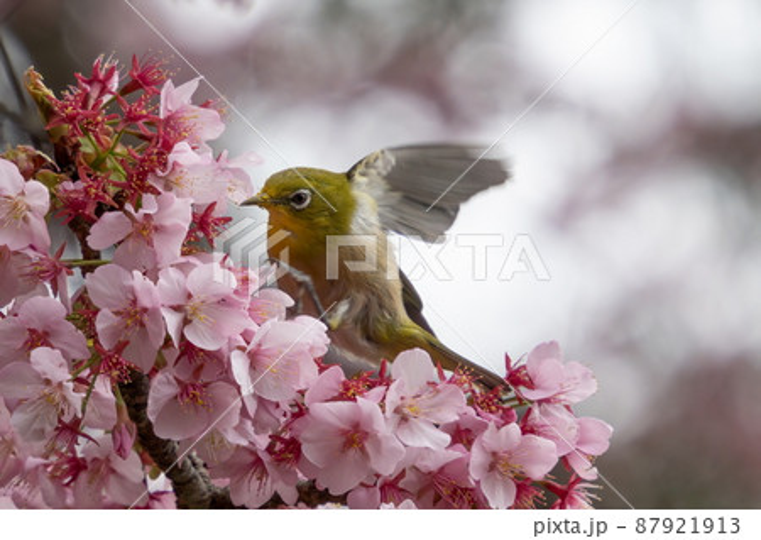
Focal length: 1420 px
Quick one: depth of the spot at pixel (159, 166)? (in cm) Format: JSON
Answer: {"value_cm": 33.5}
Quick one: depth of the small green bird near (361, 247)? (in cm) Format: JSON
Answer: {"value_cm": 42.5}
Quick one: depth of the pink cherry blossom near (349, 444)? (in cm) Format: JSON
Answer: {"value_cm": 33.6}
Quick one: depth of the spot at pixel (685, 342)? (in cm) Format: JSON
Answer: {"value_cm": 50.5}
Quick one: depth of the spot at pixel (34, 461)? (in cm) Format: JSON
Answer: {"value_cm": 34.8}
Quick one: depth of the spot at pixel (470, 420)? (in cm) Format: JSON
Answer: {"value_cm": 34.4}
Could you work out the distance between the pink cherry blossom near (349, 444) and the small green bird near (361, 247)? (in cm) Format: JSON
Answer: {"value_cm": 10.2}
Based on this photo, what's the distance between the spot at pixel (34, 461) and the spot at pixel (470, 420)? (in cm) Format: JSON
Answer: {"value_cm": 10.7}
